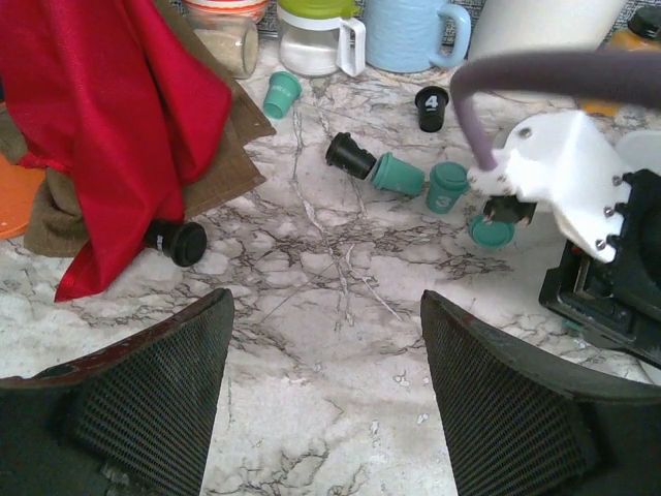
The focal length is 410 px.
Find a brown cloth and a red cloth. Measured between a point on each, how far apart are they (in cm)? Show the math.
Brown cloth: at (56, 233), depth ≈ 30.8 cm
Red cloth: at (114, 107), depth ≈ 28.0 cm
Offset across the image ≈ 10.5 cm
Depth offset = 30.8 - 28.0 = 2.8 cm
Distance = sqrt(offset across the image^2 + depth offset^2) = sqrt(10.5^2 + 2.8^2) = 10.9 cm
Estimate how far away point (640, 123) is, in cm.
47.4
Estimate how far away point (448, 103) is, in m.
0.468
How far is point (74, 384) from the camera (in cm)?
6.3
